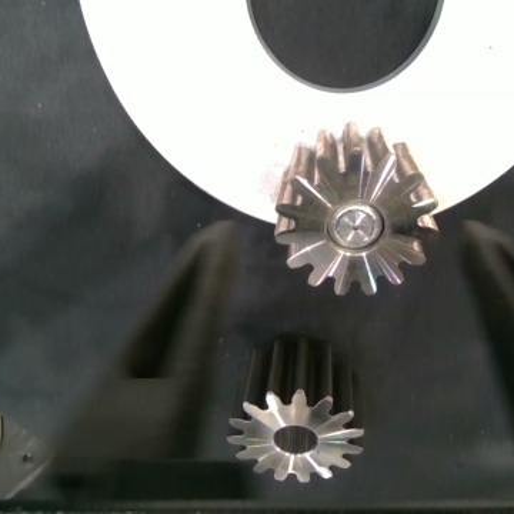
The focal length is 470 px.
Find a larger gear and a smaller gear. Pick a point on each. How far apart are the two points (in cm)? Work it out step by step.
Larger gear: pixel (356, 197), depth ≈ 11.4 cm
Smaller gear: pixel (294, 436), depth ≈ 17.1 cm
Offset in the image plane ≈ 8.2 cm
Depth offset = 17.1 - 11.4 = 5.7 cm
Straight-line distance = sqrt(offset in the image plane^2 + depth offset^2) = sqrt(8.2^2 + 5.7^2) = 10.0 cm
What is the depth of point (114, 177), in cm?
15.1
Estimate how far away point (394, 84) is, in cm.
12.9
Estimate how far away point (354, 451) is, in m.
0.170
